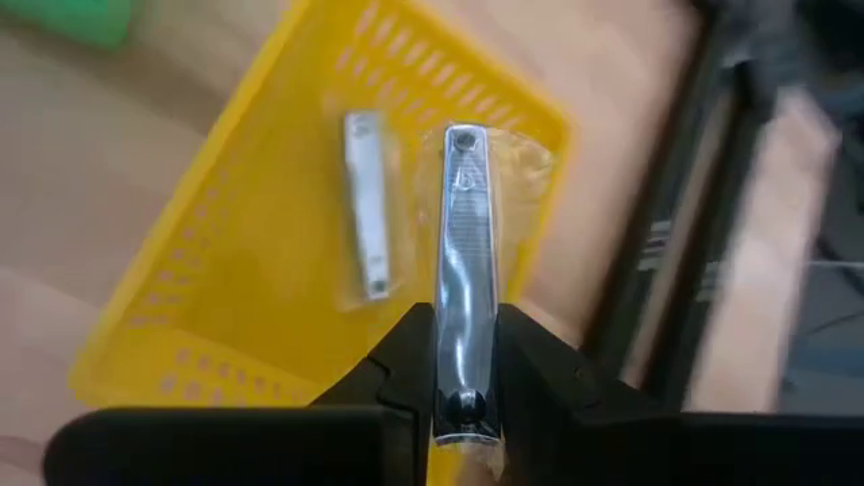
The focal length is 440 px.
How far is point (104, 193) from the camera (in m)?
0.171
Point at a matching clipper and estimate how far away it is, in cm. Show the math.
Pixel: (365, 220)
Edges: (361, 110), (372, 300)
Apparent size = sqrt((372 - 361)^2 + (300 - 110)^2) = 190 px
Actual size: about 8.5 cm
Depth = focal length * actual size / apparent size = 440 * 8.5 / 190 = 19.7 cm
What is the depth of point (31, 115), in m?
0.163
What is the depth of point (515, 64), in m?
0.267
